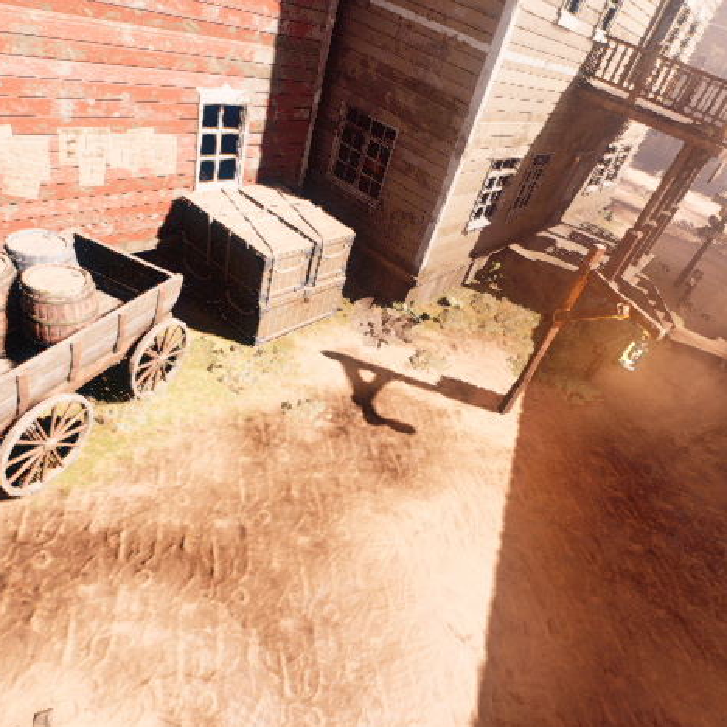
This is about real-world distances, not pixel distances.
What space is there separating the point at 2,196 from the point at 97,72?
6.34 ft

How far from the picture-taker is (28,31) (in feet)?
18.9

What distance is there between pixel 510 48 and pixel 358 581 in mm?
8010

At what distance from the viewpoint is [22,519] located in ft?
18.2

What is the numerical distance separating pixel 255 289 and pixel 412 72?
15.0 ft

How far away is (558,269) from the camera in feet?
40.3

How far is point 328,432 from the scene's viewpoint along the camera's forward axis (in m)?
7.52

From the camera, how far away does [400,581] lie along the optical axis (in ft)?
19.5

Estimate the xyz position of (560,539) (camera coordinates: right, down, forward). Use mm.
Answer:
(2870, 2560, 7001)

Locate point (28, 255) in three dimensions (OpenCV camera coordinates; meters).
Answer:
(-3.58, -1.17, 5.70)

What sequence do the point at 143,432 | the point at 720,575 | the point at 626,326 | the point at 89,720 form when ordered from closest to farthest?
1. the point at 89,720
2. the point at 143,432
3. the point at 720,575
4. the point at 626,326

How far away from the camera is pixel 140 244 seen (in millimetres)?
8224

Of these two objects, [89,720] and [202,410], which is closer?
[89,720]

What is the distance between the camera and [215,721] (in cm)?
457

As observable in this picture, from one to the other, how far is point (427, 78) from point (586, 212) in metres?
11.4

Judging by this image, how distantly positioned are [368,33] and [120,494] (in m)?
8.26

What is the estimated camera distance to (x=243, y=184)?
30.0 ft

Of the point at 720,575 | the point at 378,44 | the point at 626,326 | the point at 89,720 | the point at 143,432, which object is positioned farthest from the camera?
the point at 626,326

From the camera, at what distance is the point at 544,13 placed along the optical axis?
7.69 m

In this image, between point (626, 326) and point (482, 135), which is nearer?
point (482, 135)

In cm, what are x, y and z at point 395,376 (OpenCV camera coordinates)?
(61, 24, 890)

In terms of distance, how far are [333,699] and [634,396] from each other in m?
8.77
